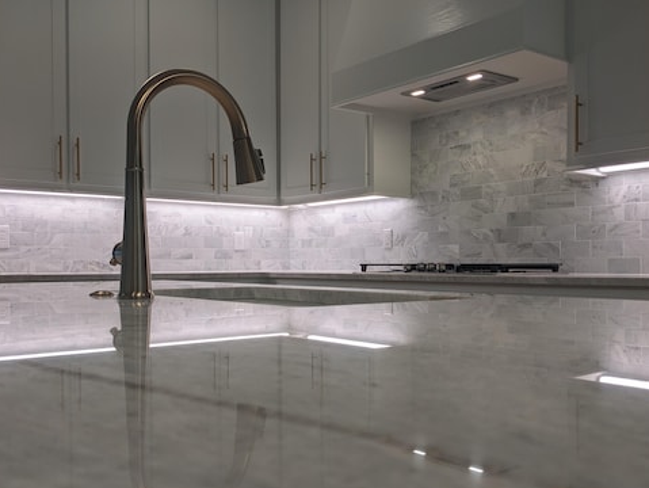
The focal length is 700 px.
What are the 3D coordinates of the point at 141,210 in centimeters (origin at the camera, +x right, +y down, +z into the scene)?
(-33, -6, 128)

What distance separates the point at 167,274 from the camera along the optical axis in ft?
13.9

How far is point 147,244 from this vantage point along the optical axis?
1323 mm

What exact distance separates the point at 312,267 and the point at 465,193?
53.8 inches

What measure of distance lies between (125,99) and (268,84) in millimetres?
1015

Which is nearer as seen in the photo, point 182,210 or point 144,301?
point 144,301

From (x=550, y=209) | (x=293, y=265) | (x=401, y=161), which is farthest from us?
(x=293, y=265)

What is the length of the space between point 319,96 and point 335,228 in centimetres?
86

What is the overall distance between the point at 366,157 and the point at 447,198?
509mm

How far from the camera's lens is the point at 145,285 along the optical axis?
1.21 meters

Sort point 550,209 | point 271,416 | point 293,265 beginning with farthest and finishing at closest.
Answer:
point 293,265, point 550,209, point 271,416

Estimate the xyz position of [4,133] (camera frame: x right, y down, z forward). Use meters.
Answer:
(-1.64, -0.57, 3.62)

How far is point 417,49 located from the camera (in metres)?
3.18

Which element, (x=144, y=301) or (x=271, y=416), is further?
(x=144, y=301)

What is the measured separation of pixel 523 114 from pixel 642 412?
11.5ft

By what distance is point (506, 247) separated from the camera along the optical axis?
3.63 metres

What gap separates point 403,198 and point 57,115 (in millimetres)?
1968

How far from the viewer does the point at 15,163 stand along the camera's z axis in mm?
3642

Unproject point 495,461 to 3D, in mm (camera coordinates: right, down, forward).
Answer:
(49, 63, 202)

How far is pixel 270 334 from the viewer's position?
1.85 ft

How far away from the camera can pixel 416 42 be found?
3.23 metres

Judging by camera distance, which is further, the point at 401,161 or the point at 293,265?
the point at 293,265

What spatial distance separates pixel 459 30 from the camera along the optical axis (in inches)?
117
